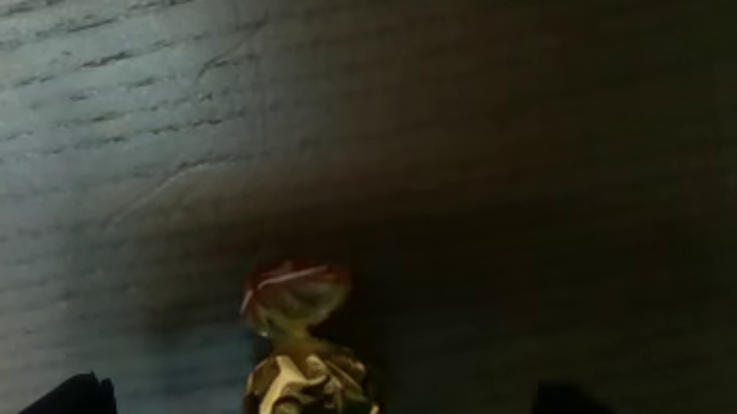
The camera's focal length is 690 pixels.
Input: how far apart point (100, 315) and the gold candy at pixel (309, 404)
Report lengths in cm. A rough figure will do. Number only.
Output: 4
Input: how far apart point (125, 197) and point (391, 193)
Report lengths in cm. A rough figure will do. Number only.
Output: 4
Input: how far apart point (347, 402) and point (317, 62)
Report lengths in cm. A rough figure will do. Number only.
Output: 5
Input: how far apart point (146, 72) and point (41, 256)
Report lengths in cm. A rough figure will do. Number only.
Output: 3
